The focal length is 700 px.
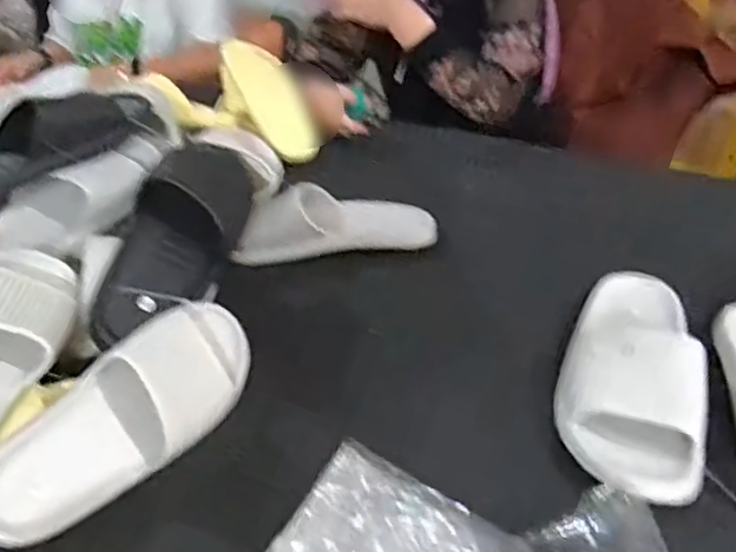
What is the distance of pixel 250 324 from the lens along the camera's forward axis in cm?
79.2

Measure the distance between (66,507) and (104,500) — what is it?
29mm

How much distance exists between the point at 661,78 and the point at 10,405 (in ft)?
4.51

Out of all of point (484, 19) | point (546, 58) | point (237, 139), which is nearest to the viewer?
point (237, 139)

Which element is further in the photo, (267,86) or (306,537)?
(267,86)

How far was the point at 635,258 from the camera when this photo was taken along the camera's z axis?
1069 mm

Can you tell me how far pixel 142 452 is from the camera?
22.38 inches

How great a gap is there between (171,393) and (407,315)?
1.034ft

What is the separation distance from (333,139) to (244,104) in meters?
0.16

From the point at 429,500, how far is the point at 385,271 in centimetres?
36.8

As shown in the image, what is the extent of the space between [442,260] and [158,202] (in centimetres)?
35.4

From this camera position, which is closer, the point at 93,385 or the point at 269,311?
the point at 93,385

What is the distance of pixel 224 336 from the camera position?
649 mm

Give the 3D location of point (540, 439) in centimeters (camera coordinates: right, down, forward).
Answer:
(15.9, 15.1, 65.3)

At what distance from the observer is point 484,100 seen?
3.685ft

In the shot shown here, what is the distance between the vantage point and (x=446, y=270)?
0.84 m

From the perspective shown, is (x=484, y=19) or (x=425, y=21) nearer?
(x=425, y=21)

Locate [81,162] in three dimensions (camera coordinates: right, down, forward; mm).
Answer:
(-301, -120, 719)

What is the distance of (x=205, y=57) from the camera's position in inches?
60.38

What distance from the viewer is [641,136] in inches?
58.54

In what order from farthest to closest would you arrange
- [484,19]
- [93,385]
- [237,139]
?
[484,19] → [237,139] → [93,385]

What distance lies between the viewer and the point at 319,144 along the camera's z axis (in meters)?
1.12

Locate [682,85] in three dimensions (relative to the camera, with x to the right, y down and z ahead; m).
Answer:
(0.640, -0.389, 1.455)
